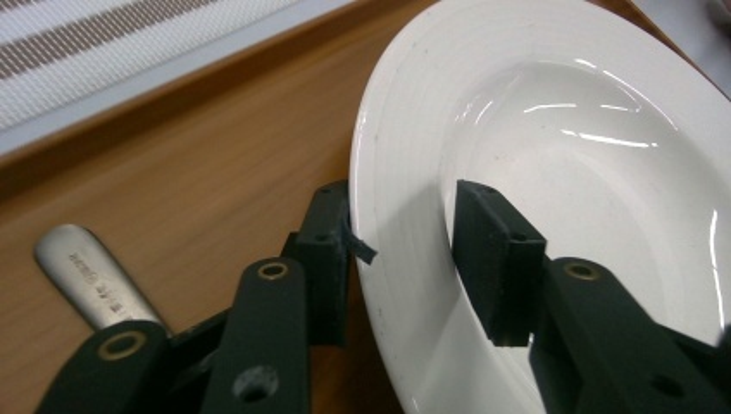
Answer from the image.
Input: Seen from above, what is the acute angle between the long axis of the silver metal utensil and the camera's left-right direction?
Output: About 45°.
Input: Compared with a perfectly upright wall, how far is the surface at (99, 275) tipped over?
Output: About 88°.
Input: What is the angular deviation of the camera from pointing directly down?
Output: About 29°.
